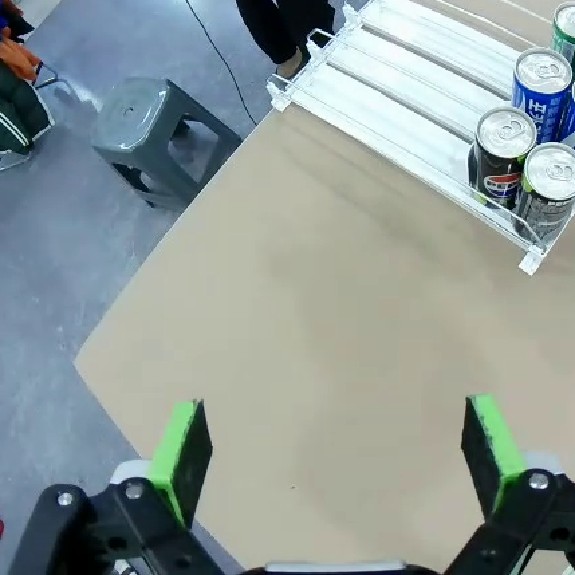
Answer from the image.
Assuming grippers parked at each side edge of the image and the closer one picks things up, will the left gripper pick up the Pepsi can at pixel <505, 129>?
a) no
b) yes
a
To push the rack at pixel <408, 78> off the nearer of the photo's left and right edges, which side of it do I poke, left or right?
a) left
b) right
a
To drop the Pepsi can at pixel <505, 129> out of the shot soonest, which way should the camera pan, right or left?
a) right
b) left
b
